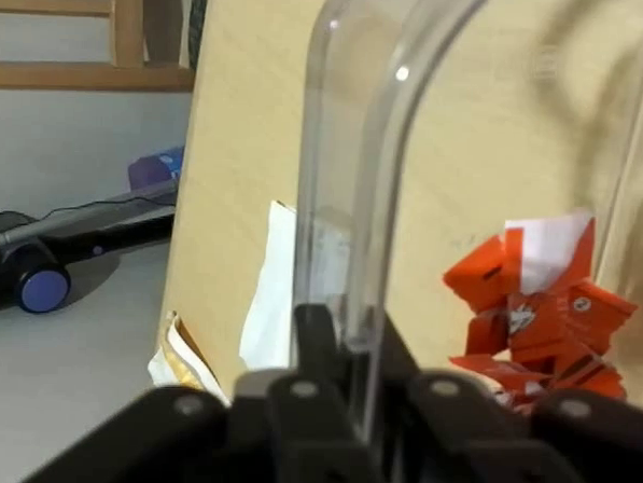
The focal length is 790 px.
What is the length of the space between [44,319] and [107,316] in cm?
10.7

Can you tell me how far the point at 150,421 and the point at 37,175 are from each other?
1.33 metres

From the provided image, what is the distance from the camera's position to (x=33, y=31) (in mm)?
1207

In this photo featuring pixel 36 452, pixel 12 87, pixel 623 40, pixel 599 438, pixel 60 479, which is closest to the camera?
pixel 60 479

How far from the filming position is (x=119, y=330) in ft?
4.23

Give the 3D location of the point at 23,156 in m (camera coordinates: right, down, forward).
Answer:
(-0.512, -0.147, 1.310)

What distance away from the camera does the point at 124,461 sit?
104mm

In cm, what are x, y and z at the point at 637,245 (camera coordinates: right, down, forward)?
(15.5, 0.3, 42.5)

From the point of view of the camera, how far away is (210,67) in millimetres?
686

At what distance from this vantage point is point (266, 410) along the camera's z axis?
0.13m

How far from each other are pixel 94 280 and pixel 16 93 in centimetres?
35.8

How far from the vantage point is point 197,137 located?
0.72m

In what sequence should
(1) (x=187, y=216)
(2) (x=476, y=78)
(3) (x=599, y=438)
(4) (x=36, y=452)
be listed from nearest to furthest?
(3) (x=599, y=438)
(2) (x=476, y=78)
(1) (x=187, y=216)
(4) (x=36, y=452)

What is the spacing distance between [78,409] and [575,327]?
3.243 ft

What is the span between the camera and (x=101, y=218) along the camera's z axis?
1.40 m

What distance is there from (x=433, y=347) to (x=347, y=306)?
0.40 metres

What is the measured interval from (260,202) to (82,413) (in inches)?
23.79

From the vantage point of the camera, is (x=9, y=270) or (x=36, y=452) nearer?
(x=36, y=452)

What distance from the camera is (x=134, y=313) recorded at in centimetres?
134.2

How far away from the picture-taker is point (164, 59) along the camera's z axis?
1.34 meters

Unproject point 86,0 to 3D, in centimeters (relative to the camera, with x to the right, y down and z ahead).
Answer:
(-37.0, -37.9, 122.5)

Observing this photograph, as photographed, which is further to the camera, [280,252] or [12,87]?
[12,87]

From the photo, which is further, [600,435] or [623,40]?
[623,40]
